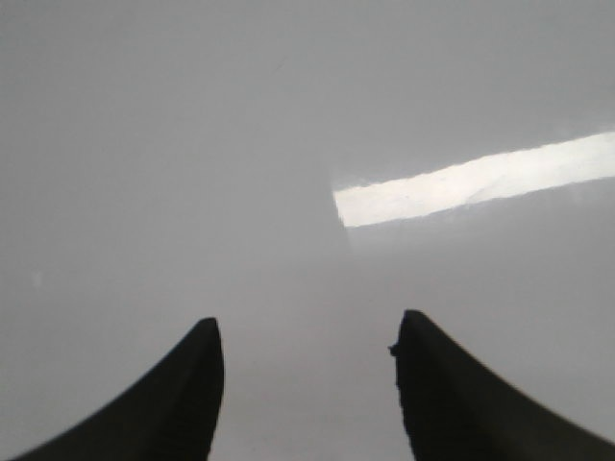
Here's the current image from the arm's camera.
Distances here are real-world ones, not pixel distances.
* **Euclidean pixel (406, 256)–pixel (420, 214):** 3 cm
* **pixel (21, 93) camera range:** 41 cm
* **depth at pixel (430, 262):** 28 cm
